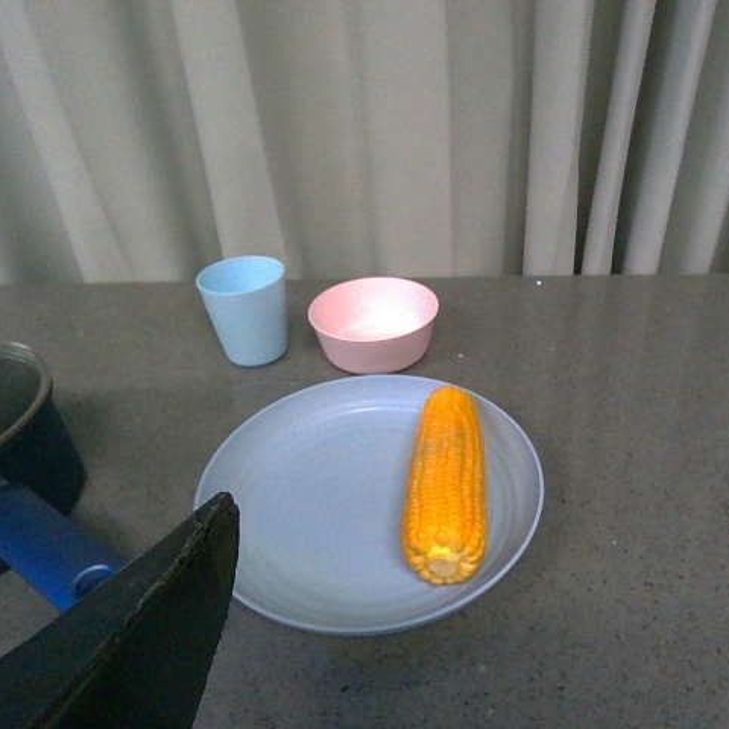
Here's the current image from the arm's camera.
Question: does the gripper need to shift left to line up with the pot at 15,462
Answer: yes

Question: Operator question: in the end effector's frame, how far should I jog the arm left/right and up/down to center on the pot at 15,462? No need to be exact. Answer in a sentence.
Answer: To center the pot at 15,462 on the tool axis, the gripper moves 10 in to the left and 6 in down.

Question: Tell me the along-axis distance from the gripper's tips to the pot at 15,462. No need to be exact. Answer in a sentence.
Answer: Along where the gripper points, the separation between its tips and the pot at 15,462 is 8 in.

